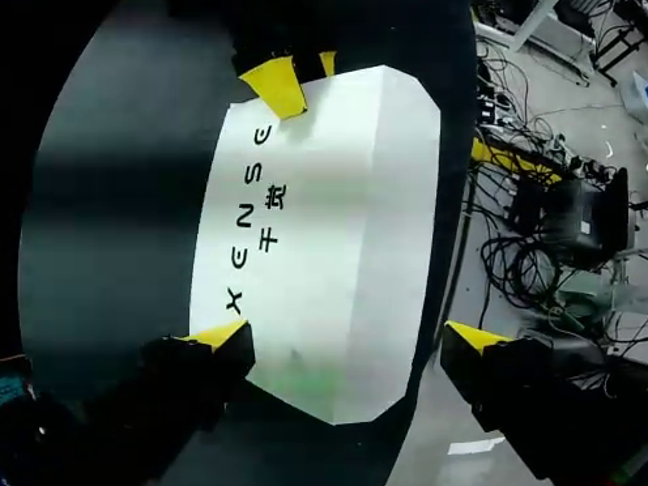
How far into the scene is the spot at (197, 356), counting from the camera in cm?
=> About 7.2 cm.
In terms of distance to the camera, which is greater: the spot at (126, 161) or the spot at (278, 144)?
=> The spot at (126, 161).
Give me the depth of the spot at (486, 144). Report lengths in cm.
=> About 92.1 cm.
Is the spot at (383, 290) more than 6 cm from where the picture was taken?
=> Yes.
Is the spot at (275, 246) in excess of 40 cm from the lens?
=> No.
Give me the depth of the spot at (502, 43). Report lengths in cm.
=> About 95.5 cm.
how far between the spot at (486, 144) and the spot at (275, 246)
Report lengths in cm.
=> About 110.3 cm.
